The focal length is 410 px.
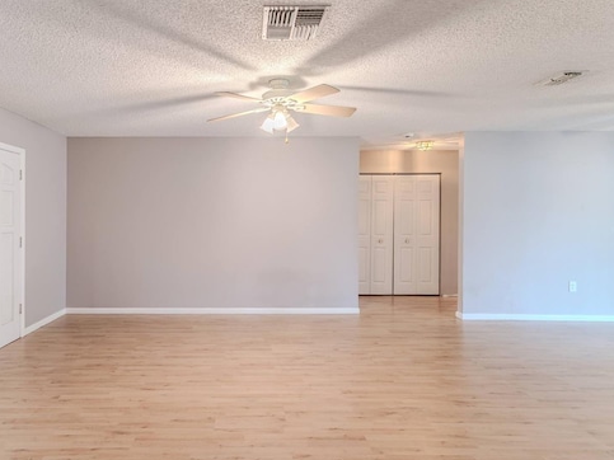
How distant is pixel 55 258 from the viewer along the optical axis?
522cm

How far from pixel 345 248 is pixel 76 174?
378 centimetres

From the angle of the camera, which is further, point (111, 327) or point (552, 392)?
point (111, 327)

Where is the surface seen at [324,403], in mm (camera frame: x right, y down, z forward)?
(125, 1225, 2888)

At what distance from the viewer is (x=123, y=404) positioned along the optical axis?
283 cm

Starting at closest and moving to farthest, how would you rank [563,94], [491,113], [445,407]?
1. [445,407]
2. [563,94]
3. [491,113]

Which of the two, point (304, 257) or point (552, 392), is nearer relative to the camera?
point (552, 392)

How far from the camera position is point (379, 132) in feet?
17.3

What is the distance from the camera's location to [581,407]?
289 centimetres

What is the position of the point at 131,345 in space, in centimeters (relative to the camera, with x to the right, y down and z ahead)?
(-180, 118, 418)

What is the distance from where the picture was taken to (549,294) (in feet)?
17.6

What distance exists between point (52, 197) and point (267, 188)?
8.93 feet

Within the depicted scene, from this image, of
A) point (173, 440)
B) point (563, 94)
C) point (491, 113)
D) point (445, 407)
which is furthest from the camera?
point (491, 113)

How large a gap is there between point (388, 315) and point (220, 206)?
8.96 ft

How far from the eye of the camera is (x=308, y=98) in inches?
117

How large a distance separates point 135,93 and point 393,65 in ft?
7.15

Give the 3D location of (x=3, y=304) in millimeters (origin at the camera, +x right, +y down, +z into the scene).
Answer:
(-3101, 758, 4132)

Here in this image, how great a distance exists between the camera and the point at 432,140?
586 cm

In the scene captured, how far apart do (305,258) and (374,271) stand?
1884mm

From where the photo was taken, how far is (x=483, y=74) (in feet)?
10.0

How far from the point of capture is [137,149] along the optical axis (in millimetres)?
5510

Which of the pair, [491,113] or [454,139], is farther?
[454,139]

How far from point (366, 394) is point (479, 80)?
101 inches
